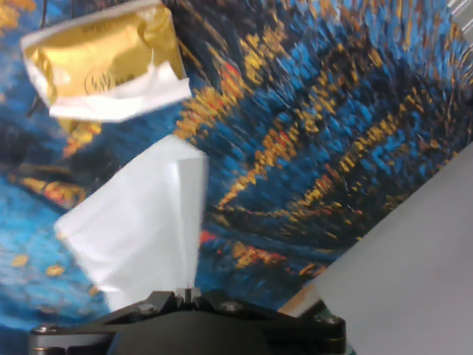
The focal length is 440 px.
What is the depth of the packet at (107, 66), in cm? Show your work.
Real size ≈ 13.5 cm
Edges: (36, 88), (178, 45)
Size in pixels = √((178 - 36)² + (88 - 45)²) = 148 px
Depth = focal length × real size / size in pixels = 440 × 13.5 / 148 = 40.1 cm
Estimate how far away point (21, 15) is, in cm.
40.1
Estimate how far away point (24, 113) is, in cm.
46.4
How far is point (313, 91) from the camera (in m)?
0.580
